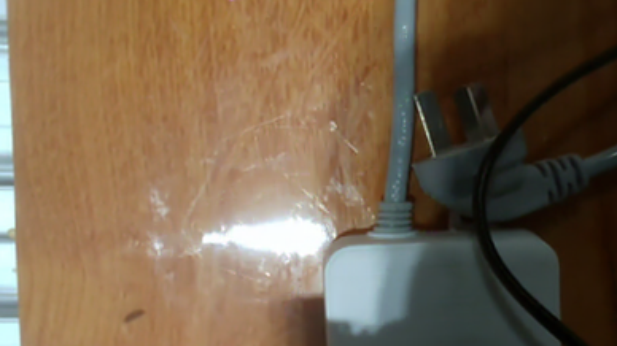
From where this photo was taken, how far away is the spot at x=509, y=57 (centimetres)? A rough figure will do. 24 centimetres
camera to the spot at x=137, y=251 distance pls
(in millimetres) 245 millimetres
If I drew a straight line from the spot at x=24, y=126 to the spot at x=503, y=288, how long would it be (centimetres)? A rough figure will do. 16 centimetres
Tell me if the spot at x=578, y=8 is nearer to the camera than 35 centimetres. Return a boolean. true
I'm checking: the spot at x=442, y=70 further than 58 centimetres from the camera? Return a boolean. false
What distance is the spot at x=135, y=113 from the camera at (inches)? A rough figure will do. 10 inches
